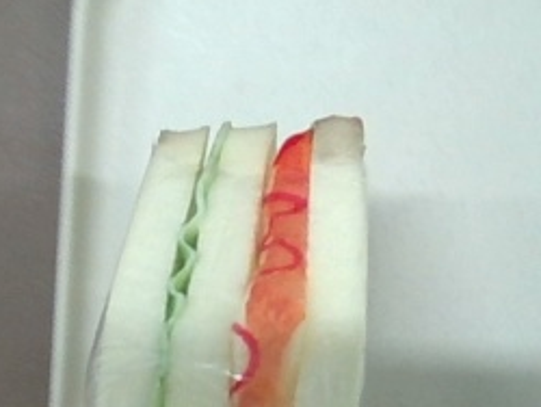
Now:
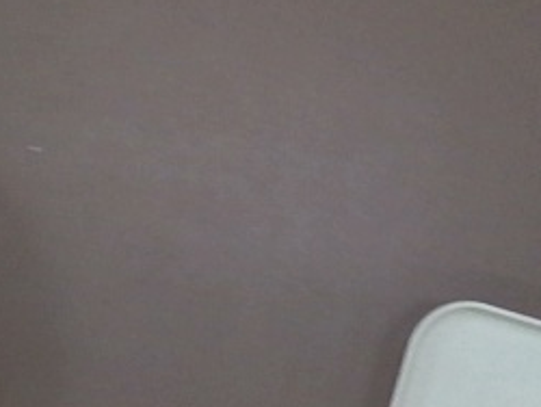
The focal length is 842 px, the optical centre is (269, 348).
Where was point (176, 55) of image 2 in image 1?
out of view
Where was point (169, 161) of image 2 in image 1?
out of view
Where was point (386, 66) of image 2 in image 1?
out of view
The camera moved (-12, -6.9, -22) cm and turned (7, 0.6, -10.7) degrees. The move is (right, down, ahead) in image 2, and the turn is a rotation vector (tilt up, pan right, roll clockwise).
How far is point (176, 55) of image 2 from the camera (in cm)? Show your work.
In image 1: out of view, so can't triangulate
Estimated depth: about 48.5 cm
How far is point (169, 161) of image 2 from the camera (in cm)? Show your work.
In image 1: out of view, so can't triangulate
Estimated depth: about 48.6 cm
